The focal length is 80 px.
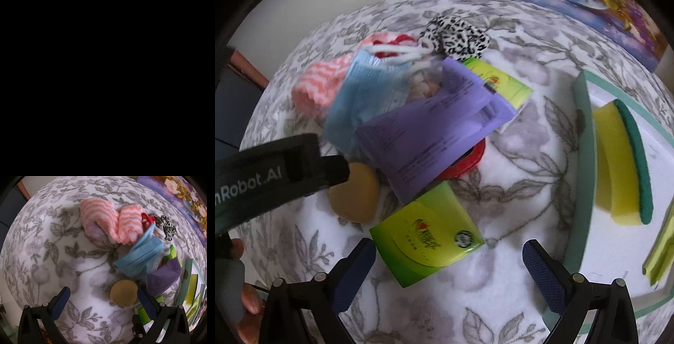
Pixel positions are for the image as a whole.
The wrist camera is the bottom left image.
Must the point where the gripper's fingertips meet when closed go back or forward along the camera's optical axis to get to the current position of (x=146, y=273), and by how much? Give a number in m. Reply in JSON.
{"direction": "back", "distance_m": 0.023}

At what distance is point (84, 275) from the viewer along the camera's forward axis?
0.136m

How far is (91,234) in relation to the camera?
143mm

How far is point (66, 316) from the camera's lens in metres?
0.125

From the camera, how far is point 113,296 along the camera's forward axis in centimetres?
12.2

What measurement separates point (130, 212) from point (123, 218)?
24 mm

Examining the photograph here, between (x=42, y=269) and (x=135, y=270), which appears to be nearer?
(x=135, y=270)

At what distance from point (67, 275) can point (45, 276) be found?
2.20 inches

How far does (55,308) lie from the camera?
2.45 inches

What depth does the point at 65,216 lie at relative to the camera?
147 mm

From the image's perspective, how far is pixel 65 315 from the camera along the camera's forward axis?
126 millimetres

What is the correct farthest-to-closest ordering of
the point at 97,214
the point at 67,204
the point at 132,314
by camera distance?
the point at 67,204
the point at 132,314
the point at 97,214

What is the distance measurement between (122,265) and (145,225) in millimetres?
82

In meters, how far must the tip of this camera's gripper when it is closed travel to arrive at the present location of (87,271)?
0.035

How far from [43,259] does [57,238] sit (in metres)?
0.053

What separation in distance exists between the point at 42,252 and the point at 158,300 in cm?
25.6

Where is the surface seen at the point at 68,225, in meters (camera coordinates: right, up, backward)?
(-0.074, 0.085, -0.144)

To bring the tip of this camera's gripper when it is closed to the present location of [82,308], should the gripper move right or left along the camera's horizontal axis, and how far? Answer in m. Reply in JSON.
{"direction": "left", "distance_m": 0.038}

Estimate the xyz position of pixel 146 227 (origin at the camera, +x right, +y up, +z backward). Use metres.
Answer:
(0.073, 0.064, -0.110)

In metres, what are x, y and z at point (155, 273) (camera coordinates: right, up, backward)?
(0.078, -0.013, -0.098)

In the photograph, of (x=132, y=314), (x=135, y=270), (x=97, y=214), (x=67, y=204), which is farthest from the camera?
(x=67, y=204)

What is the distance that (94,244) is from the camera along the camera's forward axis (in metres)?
0.142

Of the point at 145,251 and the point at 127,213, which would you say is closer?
the point at 145,251

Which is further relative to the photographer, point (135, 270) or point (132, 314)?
point (132, 314)

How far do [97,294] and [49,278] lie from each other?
0.329ft

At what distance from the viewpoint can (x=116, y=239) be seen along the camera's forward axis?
114 mm

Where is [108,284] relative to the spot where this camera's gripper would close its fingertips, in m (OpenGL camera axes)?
(0.010, 0.000, -0.005)
